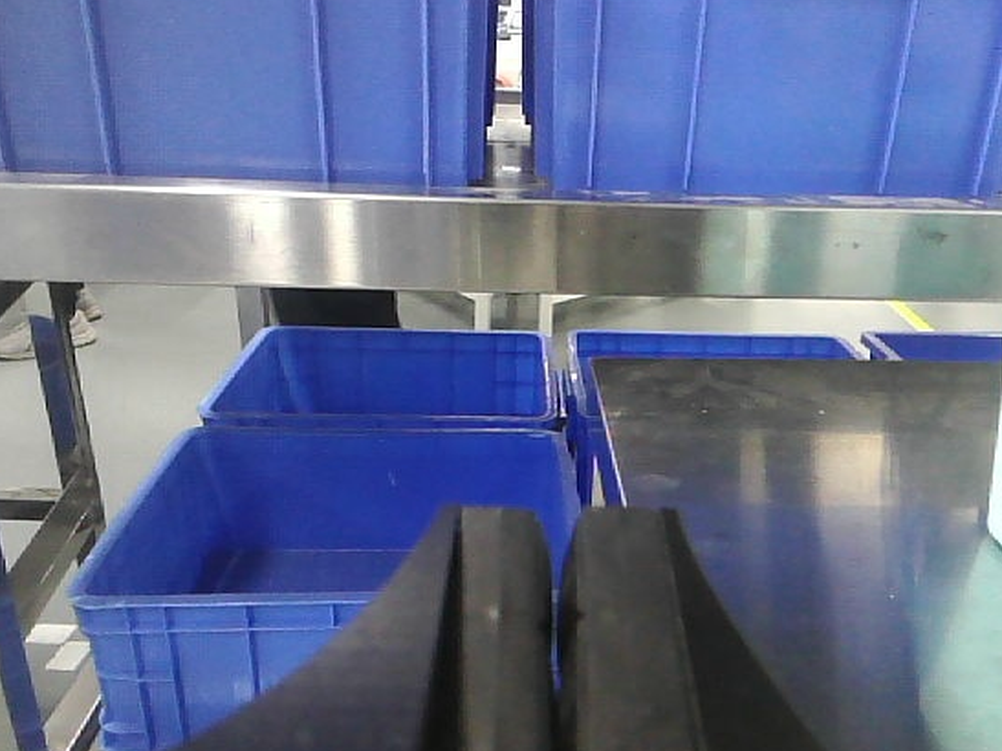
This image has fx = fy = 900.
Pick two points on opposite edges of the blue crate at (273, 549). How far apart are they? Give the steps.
True size: about 46.6 cm
Edges: (85, 632), (540, 432)
Size in the image = sqrt((540 - 85)^2 + (632 - 432)^2) = 497 px
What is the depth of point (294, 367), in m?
1.238
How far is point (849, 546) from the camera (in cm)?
40.1
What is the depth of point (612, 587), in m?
0.099
